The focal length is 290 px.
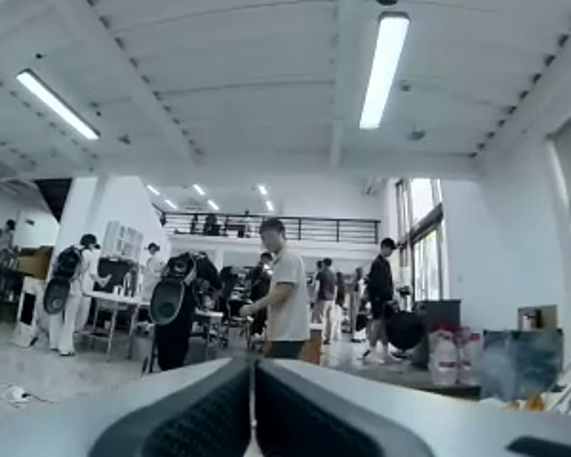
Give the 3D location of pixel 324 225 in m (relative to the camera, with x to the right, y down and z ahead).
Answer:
(0.810, -0.056, 5.908)

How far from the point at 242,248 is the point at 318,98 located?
331.3 centimetres

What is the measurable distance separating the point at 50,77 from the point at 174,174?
2.042m

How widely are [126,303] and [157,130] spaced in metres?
2.328

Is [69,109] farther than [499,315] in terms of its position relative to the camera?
No

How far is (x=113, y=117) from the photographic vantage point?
9.664ft

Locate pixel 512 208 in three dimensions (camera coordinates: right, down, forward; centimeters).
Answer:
(257.2, -19.9, 283.1)

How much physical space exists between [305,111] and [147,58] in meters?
1.654

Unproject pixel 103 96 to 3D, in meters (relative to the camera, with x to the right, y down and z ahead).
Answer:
(-1.985, -1.475, 2.576)

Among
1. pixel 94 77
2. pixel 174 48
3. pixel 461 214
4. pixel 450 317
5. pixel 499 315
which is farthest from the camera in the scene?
pixel 461 214

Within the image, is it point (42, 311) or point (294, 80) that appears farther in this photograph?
point (42, 311)

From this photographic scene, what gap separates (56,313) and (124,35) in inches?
116.55

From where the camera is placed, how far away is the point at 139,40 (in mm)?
1940

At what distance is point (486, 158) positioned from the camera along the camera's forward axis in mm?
3206

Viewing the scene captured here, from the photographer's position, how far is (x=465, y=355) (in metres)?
2.797

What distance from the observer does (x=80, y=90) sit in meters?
2.443

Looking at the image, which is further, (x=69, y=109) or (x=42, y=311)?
(x=42, y=311)

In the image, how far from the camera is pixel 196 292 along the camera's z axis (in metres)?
2.767

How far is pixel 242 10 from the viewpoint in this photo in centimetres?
173.6

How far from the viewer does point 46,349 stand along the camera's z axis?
8.410 ft

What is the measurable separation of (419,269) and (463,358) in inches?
131.50

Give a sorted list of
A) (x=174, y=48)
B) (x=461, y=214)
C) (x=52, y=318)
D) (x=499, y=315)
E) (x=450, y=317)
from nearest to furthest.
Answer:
1. (x=174, y=48)
2. (x=52, y=318)
3. (x=499, y=315)
4. (x=450, y=317)
5. (x=461, y=214)

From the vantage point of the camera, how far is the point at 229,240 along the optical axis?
528.2 centimetres
